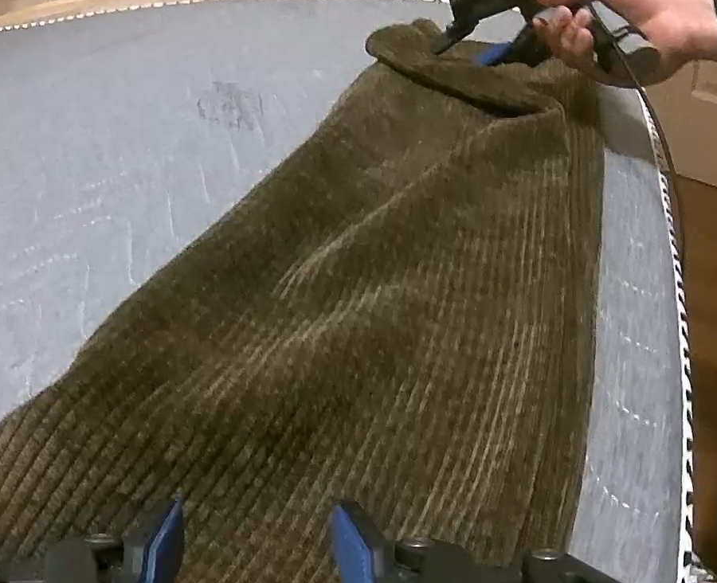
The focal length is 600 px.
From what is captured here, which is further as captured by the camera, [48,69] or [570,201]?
[48,69]

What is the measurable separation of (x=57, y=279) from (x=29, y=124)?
37.9 centimetres

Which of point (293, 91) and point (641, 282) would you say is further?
point (293, 91)

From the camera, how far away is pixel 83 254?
0.39 metres

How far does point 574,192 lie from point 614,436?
0.667 ft

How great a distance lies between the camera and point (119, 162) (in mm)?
500

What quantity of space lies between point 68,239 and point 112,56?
552 millimetres

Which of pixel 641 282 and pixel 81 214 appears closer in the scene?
pixel 641 282

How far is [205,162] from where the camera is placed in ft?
1.59

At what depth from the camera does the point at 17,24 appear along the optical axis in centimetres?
124.4

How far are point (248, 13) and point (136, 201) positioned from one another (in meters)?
0.63

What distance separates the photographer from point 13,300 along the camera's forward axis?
35.1cm

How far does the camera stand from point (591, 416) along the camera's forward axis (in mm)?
264

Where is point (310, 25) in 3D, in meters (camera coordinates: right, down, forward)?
(-0.058, -0.400, 0.822)

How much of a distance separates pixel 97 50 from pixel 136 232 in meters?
0.65

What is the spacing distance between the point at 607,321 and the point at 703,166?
119.0cm

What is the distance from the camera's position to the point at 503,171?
39.8cm

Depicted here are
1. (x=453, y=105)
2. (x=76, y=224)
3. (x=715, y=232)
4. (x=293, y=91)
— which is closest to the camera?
(x=76, y=224)

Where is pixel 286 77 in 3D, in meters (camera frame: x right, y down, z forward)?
(-0.074, -0.243, 0.637)

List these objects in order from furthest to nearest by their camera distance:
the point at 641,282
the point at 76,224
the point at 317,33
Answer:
1. the point at 317,33
2. the point at 76,224
3. the point at 641,282

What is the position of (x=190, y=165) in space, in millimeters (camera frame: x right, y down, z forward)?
(-138, -109, 480)

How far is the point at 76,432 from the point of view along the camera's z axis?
0.593 ft

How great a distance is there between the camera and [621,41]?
1.283 ft
